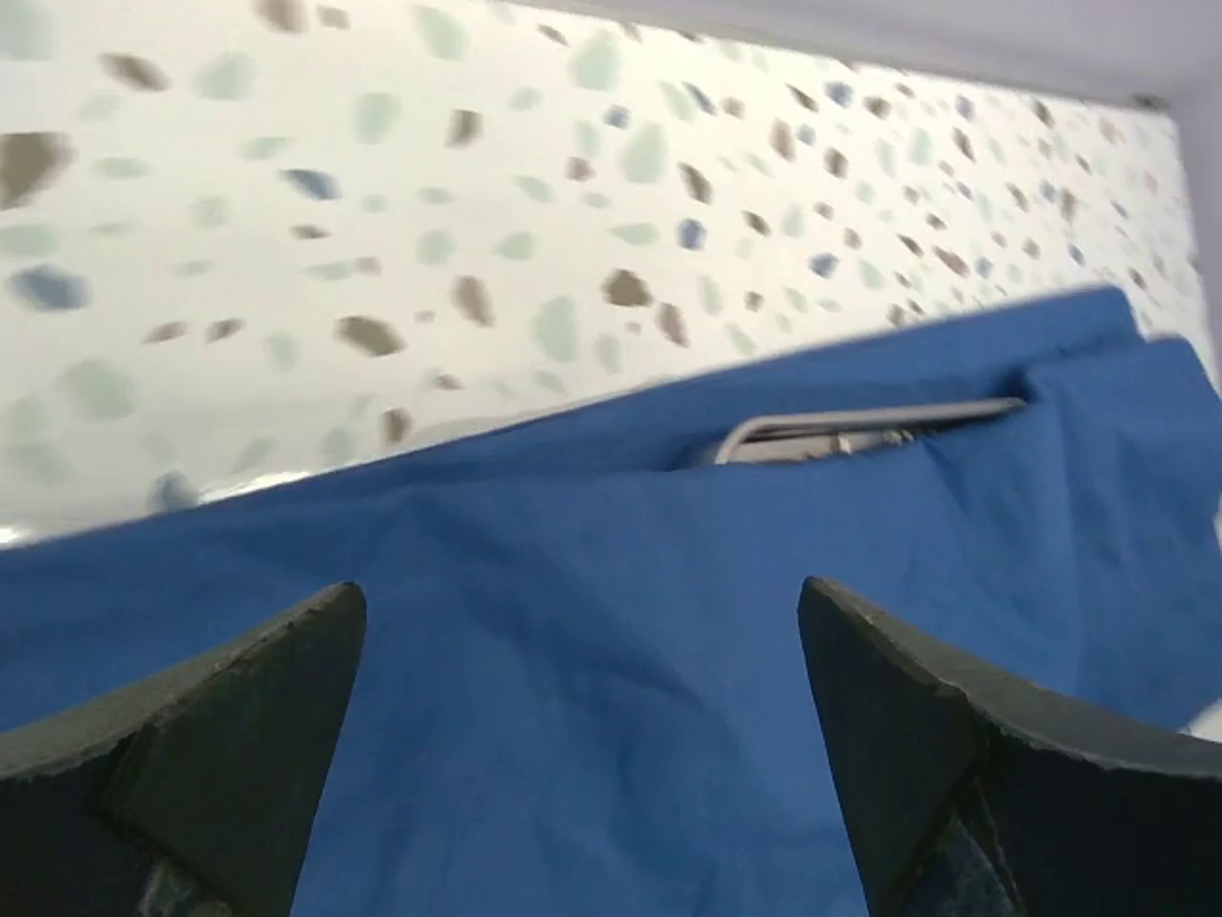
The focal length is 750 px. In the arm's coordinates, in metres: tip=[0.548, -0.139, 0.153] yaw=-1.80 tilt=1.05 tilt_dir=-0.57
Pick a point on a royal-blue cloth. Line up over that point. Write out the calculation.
Royal-blue cloth: at (583, 725)
Going straight down, the gripper lands at: (423, 572)
Offset right in the image ≈ 0.044 m
Offset up in the image ≈ -0.048 m
Image right, in the arm's axes = (cos(yaw), sin(yaw)) = (cos(-1.80), sin(-1.80)) = (-0.227, -0.974)
Image up, in the arm's axes = (-sin(yaw), cos(yaw)) = (0.974, -0.227)
Move = offset right * image right + offset up * image up = 0.044 * (-0.227, -0.974) + (-0.048) * (0.974, -0.227) = (-0.057, -0.032) m
Goal = tip + move = (0.548, -0.139) + (-0.057, -0.032) = (0.491, -0.171) m
Length of the move = sqrt((-0.057)^2 + (-0.032)^2) = 0.065 m
Already lined up (within 0.02 m)? 0.065 >= 0.02, so no
